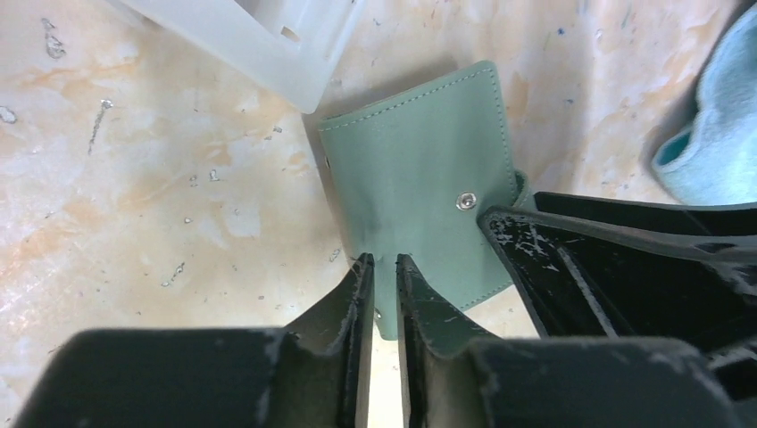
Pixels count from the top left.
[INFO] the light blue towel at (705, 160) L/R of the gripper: right
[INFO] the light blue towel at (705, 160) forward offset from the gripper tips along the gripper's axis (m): 0.084
